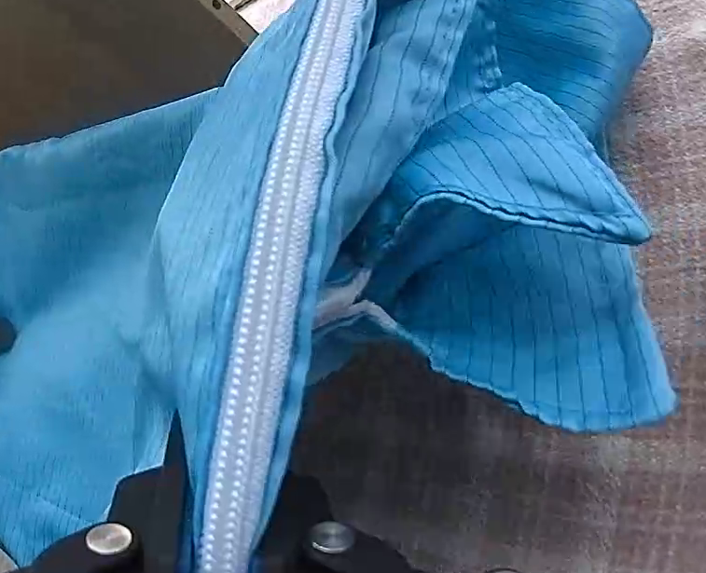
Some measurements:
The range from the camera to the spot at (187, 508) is 8.7 cm.
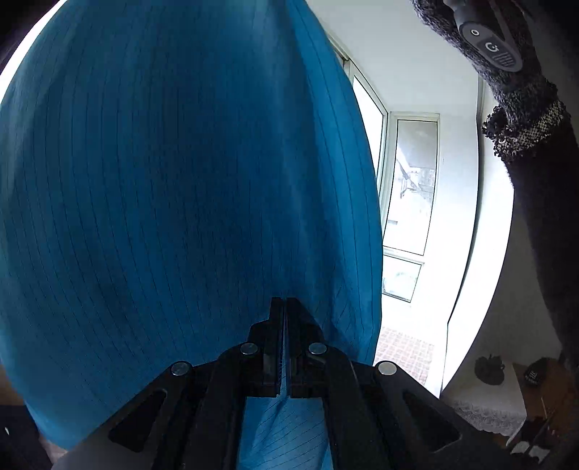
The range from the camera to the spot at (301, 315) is 9.9 cm.
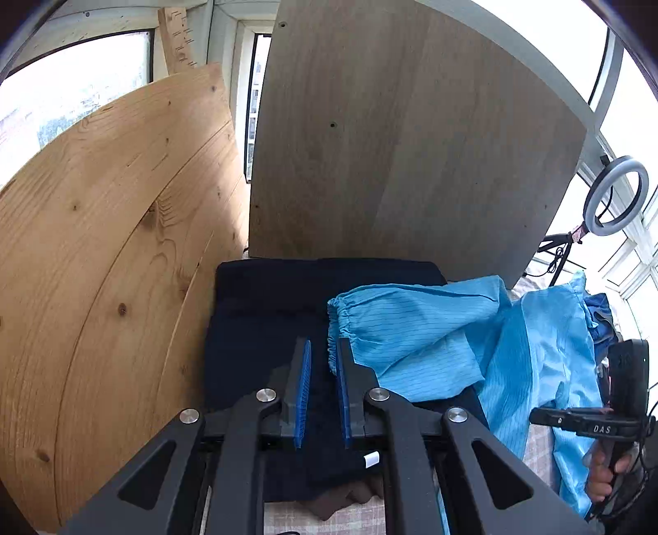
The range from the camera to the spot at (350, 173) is 28.8 cm.
